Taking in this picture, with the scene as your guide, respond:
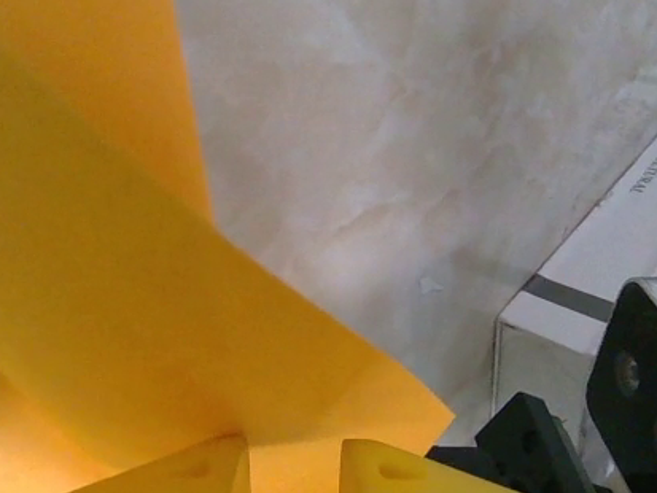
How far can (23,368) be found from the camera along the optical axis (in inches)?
3.52

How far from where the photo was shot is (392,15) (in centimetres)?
14.1

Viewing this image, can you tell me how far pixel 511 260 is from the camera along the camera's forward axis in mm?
244

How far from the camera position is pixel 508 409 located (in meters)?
0.186

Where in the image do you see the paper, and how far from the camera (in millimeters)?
(32, 253), 81 millimeters

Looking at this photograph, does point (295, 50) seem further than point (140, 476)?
Yes

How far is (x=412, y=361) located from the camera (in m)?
0.206

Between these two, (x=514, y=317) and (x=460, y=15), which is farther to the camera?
(x=514, y=317)

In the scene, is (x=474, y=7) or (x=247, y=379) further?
(x=474, y=7)

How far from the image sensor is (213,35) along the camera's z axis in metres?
0.106

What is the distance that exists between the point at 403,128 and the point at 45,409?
0.344 feet

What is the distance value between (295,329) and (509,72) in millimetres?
134

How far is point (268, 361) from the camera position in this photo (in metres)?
0.094

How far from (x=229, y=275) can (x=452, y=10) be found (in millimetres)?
105

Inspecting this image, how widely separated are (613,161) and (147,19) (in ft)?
0.876

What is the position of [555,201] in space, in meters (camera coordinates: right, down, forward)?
(0.093, -0.019, 0.261)

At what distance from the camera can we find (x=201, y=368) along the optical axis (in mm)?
92

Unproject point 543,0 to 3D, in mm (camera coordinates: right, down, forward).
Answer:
(66, -76, 196)
